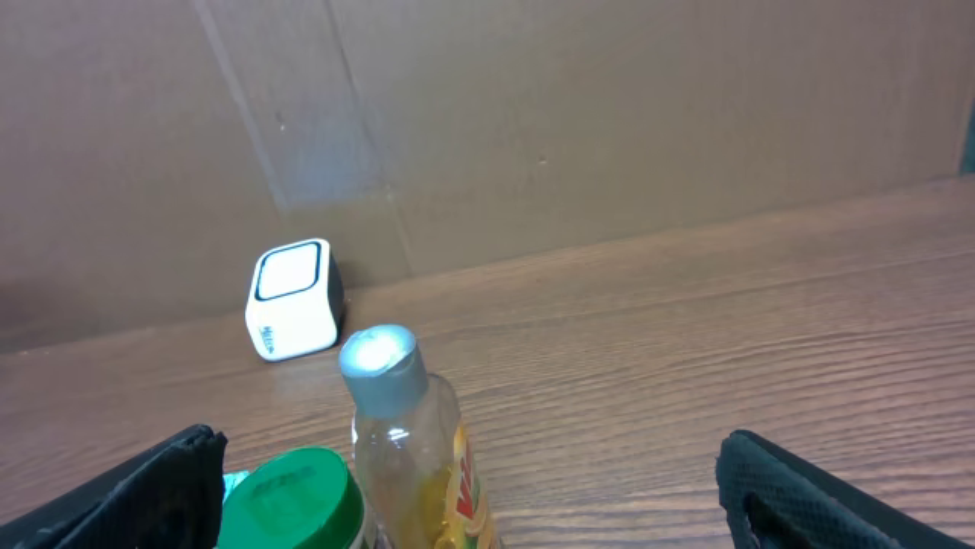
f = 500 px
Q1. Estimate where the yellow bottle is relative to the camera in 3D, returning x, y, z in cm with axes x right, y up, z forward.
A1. (-2.7, -7.2, 19.3)

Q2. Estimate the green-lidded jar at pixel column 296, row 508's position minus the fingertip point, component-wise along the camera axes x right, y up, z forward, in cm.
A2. (-8.8, -7.7, 13.8)

